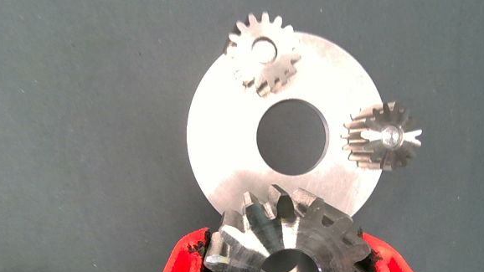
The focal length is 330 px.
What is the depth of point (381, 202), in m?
0.24
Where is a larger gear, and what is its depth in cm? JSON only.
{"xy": [287, 256], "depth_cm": 8.3}
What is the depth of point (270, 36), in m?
0.19
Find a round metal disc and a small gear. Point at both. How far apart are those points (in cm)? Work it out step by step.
Round metal disc: at (330, 81), depth ≈ 22.6 cm
Small gear: at (260, 49), depth ≈ 19.2 cm
Gap across the image ≈ 5.0 cm
Depth gap = 22.6 − 19.2 = 3.4 cm
Total distance = √(gap across the image² + depth gap²) = √(5.0² + 3.4²) = 6.0 cm
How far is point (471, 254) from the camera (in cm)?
26.5
